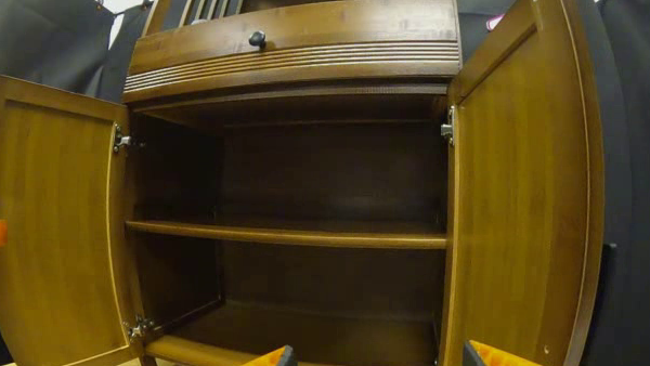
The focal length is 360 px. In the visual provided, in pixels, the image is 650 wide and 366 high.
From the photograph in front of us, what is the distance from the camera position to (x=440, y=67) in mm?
431

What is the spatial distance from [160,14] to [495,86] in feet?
2.32

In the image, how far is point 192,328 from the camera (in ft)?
2.21

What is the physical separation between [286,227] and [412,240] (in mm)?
222

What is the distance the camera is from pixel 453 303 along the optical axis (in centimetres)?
40.5

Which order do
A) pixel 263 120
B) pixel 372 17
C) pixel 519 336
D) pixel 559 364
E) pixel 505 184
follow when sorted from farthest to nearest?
pixel 263 120
pixel 372 17
pixel 505 184
pixel 519 336
pixel 559 364

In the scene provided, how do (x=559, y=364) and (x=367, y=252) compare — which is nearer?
(x=559, y=364)

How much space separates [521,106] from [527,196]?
0.244 feet

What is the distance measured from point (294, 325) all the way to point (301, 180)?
39.2cm

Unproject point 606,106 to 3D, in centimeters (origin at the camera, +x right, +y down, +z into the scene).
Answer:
(87.5, -28.5, 80.2)

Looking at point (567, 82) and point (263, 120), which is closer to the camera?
point (567, 82)

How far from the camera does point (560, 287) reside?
0.488 ft

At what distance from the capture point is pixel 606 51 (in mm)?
811

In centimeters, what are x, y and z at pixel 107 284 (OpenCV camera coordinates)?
(-40.0, 20.0, 51.2)

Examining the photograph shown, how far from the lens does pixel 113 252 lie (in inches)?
21.01

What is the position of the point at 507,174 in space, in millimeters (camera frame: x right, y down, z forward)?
(144, -8, 247)

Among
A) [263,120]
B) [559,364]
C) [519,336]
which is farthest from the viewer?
[263,120]

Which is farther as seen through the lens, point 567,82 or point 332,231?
point 332,231

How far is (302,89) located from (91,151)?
380mm

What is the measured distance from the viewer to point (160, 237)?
0.66 meters

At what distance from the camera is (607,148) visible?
79.4 cm

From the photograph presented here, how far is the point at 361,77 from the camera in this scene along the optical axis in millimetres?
462

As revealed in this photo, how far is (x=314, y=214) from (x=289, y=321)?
30.0cm
